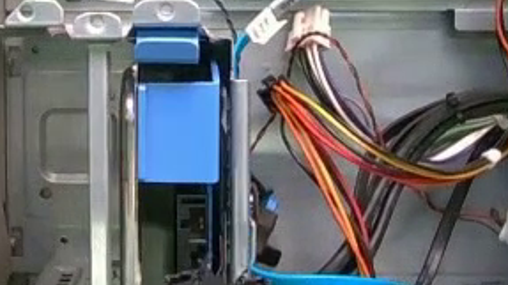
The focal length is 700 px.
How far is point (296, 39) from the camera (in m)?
0.320
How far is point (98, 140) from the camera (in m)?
0.187
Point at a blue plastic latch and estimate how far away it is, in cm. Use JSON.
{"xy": [160, 45], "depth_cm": 17.7}
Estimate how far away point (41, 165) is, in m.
0.341
